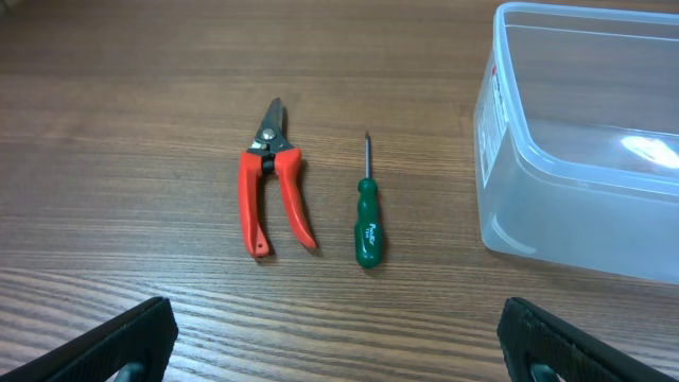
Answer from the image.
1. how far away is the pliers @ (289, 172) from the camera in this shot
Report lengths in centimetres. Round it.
27 cm.
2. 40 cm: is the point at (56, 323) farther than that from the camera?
No.
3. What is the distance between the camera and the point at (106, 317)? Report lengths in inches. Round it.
8 in.
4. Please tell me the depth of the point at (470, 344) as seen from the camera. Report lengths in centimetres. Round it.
20 cm.
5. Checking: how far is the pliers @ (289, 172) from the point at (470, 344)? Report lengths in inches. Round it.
7 in.
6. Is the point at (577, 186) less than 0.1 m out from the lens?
No.
